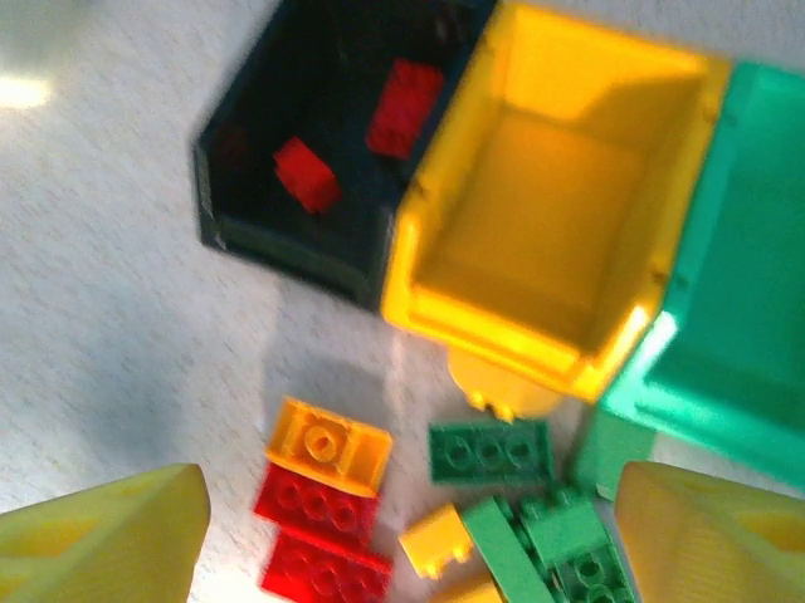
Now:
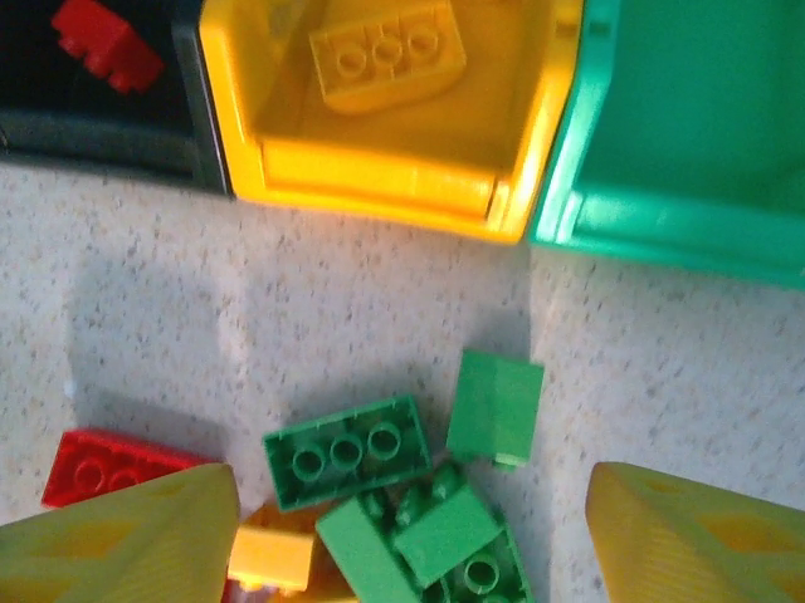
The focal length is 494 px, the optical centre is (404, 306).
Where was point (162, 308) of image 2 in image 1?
[340, 366]
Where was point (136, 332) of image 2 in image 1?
[317, 383]
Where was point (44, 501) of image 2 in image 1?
[251, 512]
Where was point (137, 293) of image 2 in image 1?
[320, 352]
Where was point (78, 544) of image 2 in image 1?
on the gripper
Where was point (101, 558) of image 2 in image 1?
on the gripper
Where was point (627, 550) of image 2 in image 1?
on the gripper
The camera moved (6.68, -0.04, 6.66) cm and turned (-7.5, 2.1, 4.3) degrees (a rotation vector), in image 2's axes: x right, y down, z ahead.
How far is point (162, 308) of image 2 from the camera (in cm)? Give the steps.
Match in image 1: (340, 366)
Lens distortion: small
Without the rotation = (340, 366) rotated by (7.5, -2.1, -4.3) degrees = (324, 307)
Shift in x = 324 - 162 = 162 px
Pixels from centre = 324 - 404 = -80 px
Depth = (focal length · move right - pixels from centre · move ahead) / shift = (494 · 6.68 - (-80) · 6.66) / 162 = (3299.92 - (-532.8)) / 162 = 3832.72 / 162 = 23.7 cm
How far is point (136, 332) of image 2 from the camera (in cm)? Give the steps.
Match in image 1: (317, 383)
Lens distortion: small
Without the rotation = (317, 383) rotated by (7.5, -2.1, -4.3) degrees = (303, 325)
Shift in x = 303 - 136 = 167 px
Pixels from centre = 303 - 404 = -101 px
Depth = (focal length · move right - pixels from centre · move ahead) / shift = (494 · 6.68 - (-101) · 6.66) / 167 = (3299.92 - (-672.66)) / 167 = 3972.58 / 167 = 23.8 cm
